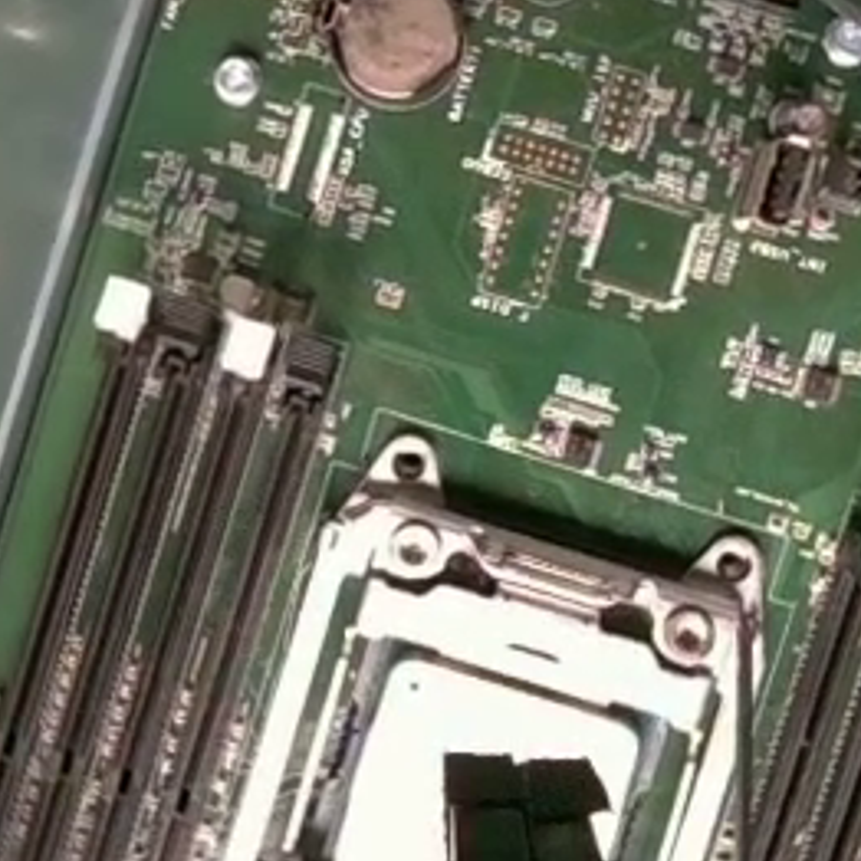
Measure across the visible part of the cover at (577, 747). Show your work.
Physical size ~ 7.8 cm
Endpoints: (285, 658), (741, 797)
Size in pixels = sqrt((741 - 285)**2 + (797 - 658)**2) = 477 px
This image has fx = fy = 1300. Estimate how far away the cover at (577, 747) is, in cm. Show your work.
Distance from the camera = focal length * physical size / size in pixels = 1300 * 7.8 / 477 = 21.3 cm
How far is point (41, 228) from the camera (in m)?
0.20
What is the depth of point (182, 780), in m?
0.22
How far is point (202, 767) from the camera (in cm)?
21.6
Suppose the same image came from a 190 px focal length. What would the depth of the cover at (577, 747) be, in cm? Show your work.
Distance from the camera = focal length * physical size / size in pixels = 190 * 7.8 / 477 = 3.1 cm
